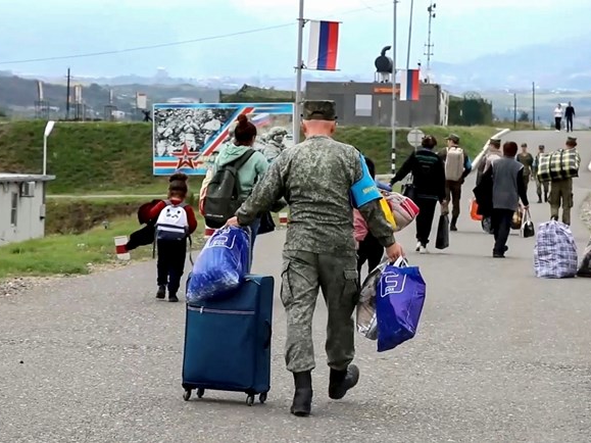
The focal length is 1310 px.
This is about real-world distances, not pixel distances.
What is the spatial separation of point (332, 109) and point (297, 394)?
5.88ft

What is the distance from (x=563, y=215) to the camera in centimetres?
2299

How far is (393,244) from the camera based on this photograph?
8300 mm

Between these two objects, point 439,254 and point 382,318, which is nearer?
point 382,318

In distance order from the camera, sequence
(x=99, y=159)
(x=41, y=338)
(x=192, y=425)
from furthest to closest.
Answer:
(x=99, y=159) → (x=41, y=338) → (x=192, y=425)

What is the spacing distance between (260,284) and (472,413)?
1.59 meters

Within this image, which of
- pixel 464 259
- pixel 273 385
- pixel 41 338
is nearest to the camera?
pixel 273 385

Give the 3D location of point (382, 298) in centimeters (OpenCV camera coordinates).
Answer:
(54, 48, 820)

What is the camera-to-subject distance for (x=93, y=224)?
1919 inches

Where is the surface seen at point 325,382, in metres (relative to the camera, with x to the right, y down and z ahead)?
(0.21, 1.15, 9.33)

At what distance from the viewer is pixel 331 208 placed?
8.07 metres

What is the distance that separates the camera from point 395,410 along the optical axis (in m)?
8.39

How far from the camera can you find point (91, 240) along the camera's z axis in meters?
24.4

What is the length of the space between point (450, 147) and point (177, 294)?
11.2 meters

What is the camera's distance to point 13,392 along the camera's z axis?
28.2ft

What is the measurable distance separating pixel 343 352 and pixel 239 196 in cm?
326

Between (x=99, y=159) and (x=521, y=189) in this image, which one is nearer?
(x=521, y=189)

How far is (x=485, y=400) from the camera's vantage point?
884cm

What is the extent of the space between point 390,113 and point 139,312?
61.3 m

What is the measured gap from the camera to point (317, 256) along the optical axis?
318 inches

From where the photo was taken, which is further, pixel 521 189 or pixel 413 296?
pixel 521 189

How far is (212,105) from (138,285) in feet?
89.6

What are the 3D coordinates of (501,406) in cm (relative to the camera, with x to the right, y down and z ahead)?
(136, 123, 863)
